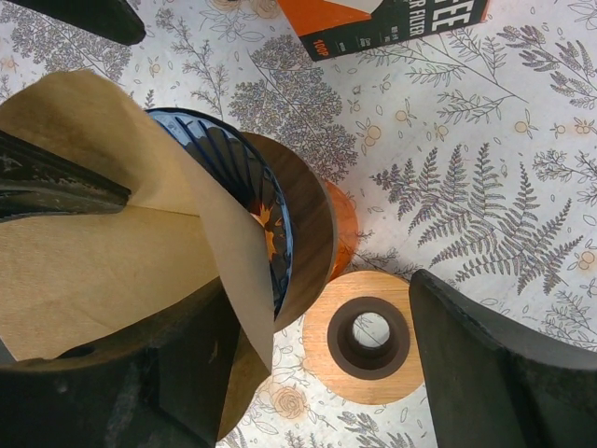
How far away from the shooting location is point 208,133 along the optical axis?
0.473ft

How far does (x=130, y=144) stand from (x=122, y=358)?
0.089 metres

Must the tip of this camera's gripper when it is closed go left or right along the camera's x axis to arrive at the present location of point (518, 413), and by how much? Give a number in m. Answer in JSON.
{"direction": "right", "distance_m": 0.025}

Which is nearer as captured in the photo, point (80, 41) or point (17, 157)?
point (17, 157)

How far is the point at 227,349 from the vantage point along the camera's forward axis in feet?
0.410

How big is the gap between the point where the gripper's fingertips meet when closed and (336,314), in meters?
0.161

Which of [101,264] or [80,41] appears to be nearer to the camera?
[101,264]

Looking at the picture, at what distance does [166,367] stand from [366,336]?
10.18 inches

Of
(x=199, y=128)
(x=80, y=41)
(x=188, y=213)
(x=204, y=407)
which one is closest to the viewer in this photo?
(x=204, y=407)

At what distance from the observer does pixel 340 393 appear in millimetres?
300

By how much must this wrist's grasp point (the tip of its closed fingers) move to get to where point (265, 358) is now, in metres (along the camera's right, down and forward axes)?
(-0.021, 0.022, -0.022)

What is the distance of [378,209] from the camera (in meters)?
0.316

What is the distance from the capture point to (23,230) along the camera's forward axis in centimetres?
14.8

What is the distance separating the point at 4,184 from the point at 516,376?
128 mm

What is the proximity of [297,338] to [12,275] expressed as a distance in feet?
0.739

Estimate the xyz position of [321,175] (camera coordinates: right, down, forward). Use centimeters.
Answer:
(1.9, -4.0, 32.8)

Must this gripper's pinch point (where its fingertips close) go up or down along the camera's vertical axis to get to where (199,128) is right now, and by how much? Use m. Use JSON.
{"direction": "up", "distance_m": 0.053}

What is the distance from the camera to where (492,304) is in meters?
0.293

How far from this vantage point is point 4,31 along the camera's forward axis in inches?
16.24

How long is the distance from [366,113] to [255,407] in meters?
0.261

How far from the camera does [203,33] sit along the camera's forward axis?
14.01 inches

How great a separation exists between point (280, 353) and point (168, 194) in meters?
0.217

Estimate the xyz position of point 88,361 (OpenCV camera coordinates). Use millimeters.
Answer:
(-34, 22, 68)

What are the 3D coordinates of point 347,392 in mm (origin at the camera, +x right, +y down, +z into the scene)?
(37, 126, 298)

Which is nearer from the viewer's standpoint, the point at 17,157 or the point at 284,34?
the point at 17,157

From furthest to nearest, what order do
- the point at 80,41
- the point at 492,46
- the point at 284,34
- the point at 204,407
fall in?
the point at 80,41 > the point at 284,34 > the point at 492,46 > the point at 204,407

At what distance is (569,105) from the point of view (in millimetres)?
278
